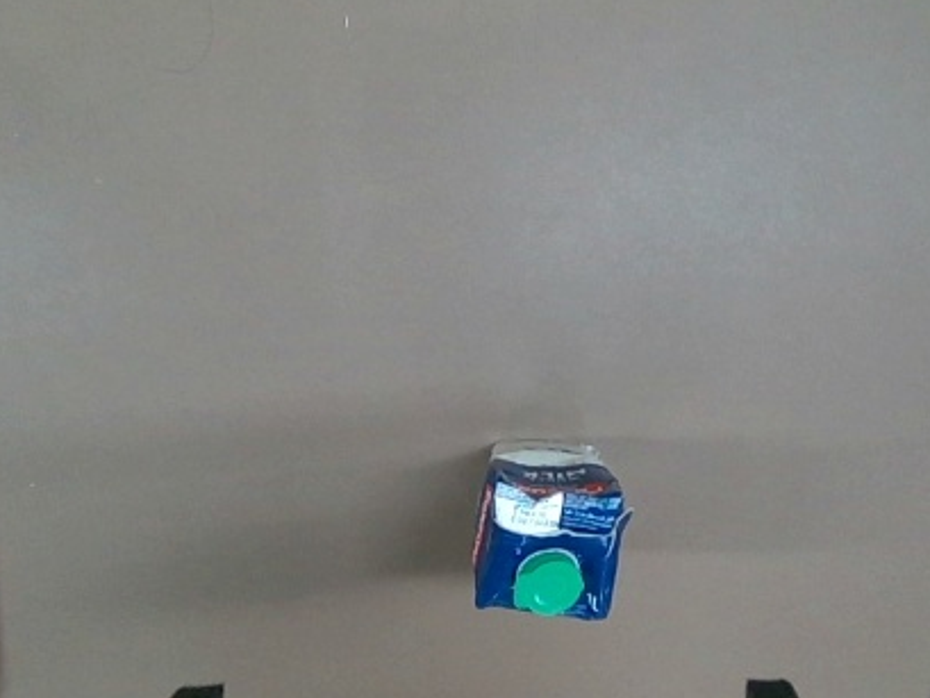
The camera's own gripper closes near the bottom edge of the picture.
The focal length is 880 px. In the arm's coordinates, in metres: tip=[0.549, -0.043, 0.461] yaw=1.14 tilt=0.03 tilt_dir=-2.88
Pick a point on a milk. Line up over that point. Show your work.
Milk: at (549, 555)
Spot straight below the gripper: (536, 400)
Offset right in the picture ≈ 0.010 m
Offset up in the picture ≈ -0.051 m
Picture right, in the arm's axes = (cos(yaw), sin(yaw)) = (cos(1.14), sin(1.14)) = (0.418, 0.909)
Picture up, in the arm's axes = (-sin(yaw), cos(yaw)) = (-0.909, 0.418)
Move = offset right × picture right + offset up × picture up = 0.010 × (0.418, 0.909) + (-0.051) × (-0.909, 0.418) = (0.051, -0.012) m
Goal = tip + move = (0.549, -0.043) + (0.051, -0.012) = (0.600, -0.055) m
Length of the move = √(0.051² + (-0.012)²) = 0.052 m
Lined up to begin with (within 0.02 m)? 0.052 ≥ 0.02, so no
